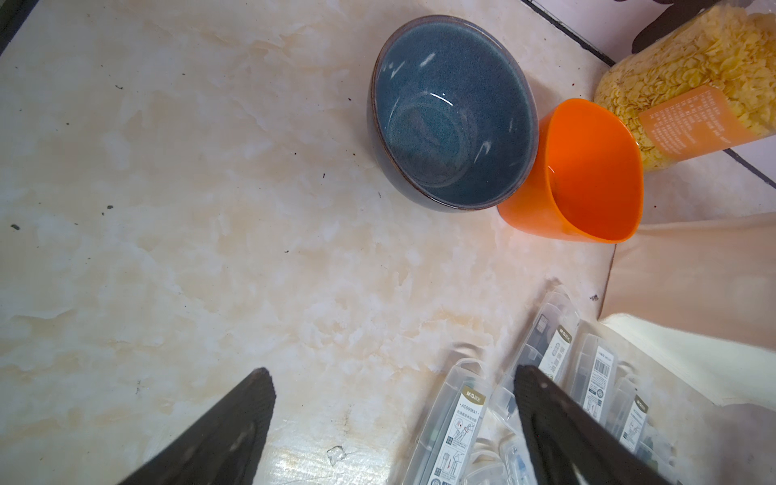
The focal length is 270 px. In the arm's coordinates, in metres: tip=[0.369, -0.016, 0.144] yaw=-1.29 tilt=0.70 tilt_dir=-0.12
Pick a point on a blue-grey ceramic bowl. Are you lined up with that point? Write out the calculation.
Blue-grey ceramic bowl: pixel (454, 123)
Where the gripper would land if lowered straight down: (340, 328)
Offset right in the image: about 0.099 m
Offset up in the image: about 0.173 m
Image right, in the arm's axes = (cos(yaw), sin(yaw)) = (cos(-1.29), sin(-1.29)) = (0.277, -0.961)
Image up, in the arm's axes = (-sin(yaw), cos(yaw)) = (0.961, 0.277)
Move = offset right * image right + offset up * image up = 0.099 * (0.277, -0.961) + 0.173 * (0.961, 0.277) = (0.194, -0.047) m
Target = tip + move = (0.369, -0.016) + (0.194, -0.047) = (0.563, -0.063) m
Length of the move = sqrt(0.194^2 + (-0.047)^2) = 0.200 m
Lined up (within 0.02 m)? 0.200 >= 0.02, so no
